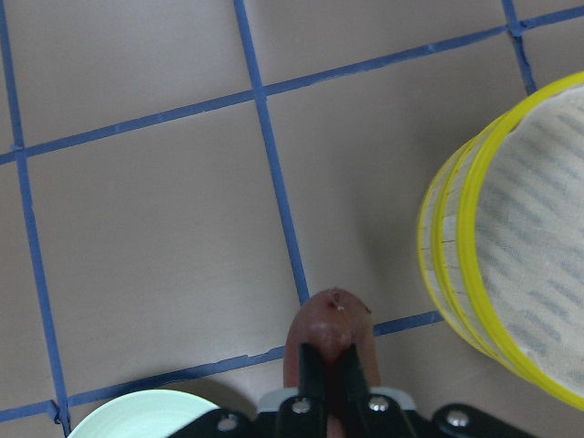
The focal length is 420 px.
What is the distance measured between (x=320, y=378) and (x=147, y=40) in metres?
0.393

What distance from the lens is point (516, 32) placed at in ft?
1.290

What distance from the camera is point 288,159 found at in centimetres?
39.7

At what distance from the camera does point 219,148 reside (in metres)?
0.403

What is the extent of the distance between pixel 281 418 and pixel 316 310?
5.9 cm

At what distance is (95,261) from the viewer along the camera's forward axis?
401mm

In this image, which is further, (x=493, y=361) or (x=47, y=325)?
(x=47, y=325)

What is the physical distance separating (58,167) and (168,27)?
0.174 meters

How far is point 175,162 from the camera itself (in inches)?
15.92

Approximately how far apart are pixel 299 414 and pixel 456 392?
312mm

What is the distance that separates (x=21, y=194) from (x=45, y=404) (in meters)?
0.200

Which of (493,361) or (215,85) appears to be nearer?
(493,361)

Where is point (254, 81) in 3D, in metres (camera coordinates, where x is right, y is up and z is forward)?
(-0.036, 0.131, 0.406)

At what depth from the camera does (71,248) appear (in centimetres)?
40.4

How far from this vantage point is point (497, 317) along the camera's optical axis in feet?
0.943

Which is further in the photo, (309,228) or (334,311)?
(309,228)

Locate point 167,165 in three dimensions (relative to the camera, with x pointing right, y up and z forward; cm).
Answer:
(-11.8, 5.1, 40.5)

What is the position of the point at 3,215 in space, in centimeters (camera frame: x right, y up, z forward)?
(-28.0, 0.4, 41.1)

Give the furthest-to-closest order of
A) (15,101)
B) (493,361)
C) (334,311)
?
(15,101), (493,361), (334,311)

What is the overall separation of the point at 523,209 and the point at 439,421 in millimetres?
232

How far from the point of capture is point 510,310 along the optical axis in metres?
0.288

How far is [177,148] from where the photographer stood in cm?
40.6

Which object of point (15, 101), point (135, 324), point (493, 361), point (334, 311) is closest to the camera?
point (334, 311)
